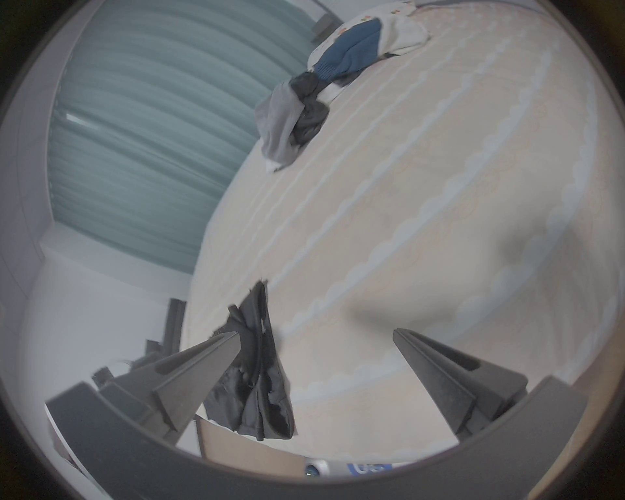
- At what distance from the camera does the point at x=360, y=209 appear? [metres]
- 0.168 metres
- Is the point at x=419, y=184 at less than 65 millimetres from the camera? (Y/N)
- N
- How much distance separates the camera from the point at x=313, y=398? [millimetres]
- 131 millimetres
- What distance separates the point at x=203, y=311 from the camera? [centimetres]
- 53.0 centimetres
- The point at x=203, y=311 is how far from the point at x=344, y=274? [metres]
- 0.600 metres
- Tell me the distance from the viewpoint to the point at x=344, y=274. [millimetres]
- 158 millimetres
